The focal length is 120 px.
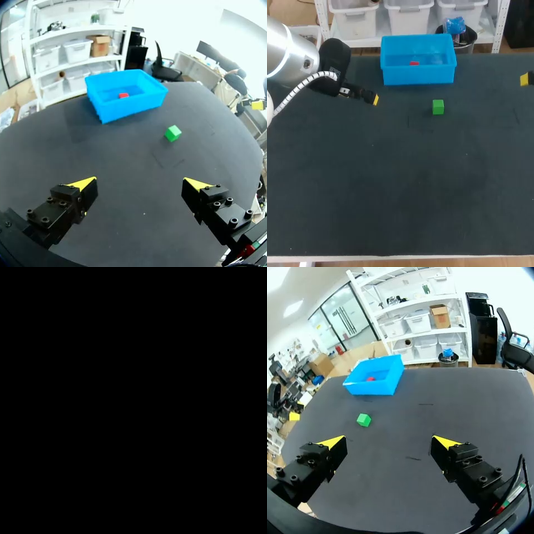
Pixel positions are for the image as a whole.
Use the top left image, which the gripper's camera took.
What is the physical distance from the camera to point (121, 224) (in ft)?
0.555

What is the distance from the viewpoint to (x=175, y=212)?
19.7cm

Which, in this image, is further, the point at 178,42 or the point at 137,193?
the point at 178,42

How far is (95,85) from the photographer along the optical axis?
0.372m

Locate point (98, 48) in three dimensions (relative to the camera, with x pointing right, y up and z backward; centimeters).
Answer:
(-40.4, 93.8, -101.0)

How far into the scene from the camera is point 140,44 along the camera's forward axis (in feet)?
4.527

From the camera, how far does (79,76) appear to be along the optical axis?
3.811ft

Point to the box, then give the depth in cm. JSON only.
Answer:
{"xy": [129, 107], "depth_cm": 32.3}

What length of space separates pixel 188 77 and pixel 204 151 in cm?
296.0

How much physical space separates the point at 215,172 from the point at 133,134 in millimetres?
266

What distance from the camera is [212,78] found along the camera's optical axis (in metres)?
2.035

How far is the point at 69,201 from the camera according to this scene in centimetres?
6.2

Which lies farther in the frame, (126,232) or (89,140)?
(89,140)

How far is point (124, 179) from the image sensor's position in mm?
230

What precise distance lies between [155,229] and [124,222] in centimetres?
6.2

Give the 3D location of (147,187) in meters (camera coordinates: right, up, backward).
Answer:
(0.029, -0.113, -0.227)

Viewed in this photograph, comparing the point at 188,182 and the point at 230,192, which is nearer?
the point at 188,182

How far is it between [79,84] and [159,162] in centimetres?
139.7
